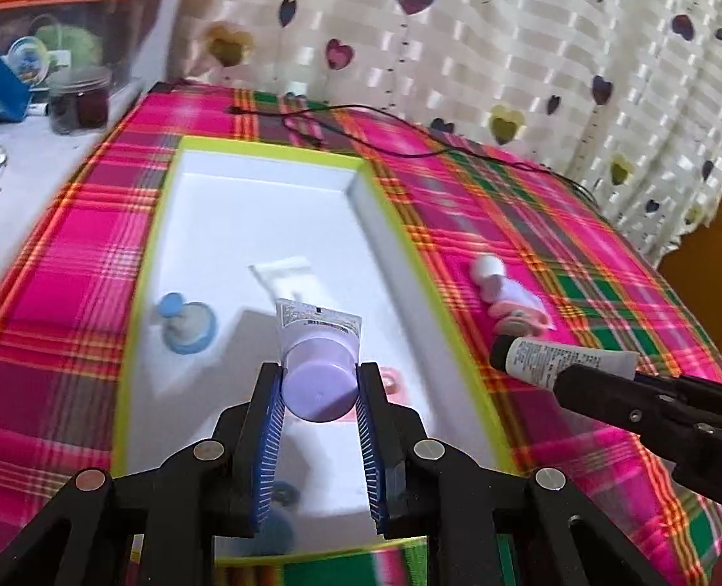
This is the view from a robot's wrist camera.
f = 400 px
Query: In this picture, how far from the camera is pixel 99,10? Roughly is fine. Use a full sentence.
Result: The picture puts pixel 99,10 at a depth of 0.27 metres.
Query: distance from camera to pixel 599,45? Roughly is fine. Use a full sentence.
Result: The estimated depth of pixel 599,45 from the camera is 0.58 metres.
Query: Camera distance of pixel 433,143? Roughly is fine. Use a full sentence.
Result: Pixel 433,143 lies at roughly 0.55 metres from the camera.
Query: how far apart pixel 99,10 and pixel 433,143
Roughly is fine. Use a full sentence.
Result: Going straight from pixel 99,10 to pixel 433,143 covers 0.48 metres.
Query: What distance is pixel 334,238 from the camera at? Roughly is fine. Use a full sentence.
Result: Pixel 334,238 has a depth from the camera of 0.28 metres.
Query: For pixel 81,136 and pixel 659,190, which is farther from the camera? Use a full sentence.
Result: Of pixel 81,136 and pixel 659,190, the camera is farther from pixel 659,190.
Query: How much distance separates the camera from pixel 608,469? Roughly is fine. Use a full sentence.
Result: The distance from the camera to pixel 608,469 comes out to 0.20 metres.
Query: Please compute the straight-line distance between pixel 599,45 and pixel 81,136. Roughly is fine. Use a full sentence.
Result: The vector from pixel 599,45 to pixel 81,136 has a length of 0.90 metres.
